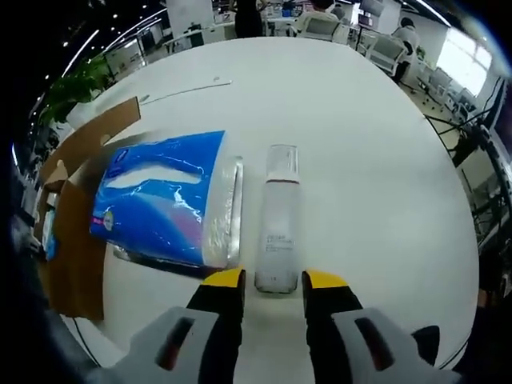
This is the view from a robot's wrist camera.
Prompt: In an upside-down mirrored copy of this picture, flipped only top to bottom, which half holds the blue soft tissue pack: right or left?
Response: Left.

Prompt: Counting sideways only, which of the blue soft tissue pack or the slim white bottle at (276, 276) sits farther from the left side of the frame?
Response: The slim white bottle.

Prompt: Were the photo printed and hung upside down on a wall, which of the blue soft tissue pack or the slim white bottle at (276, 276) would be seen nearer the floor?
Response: The blue soft tissue pack.

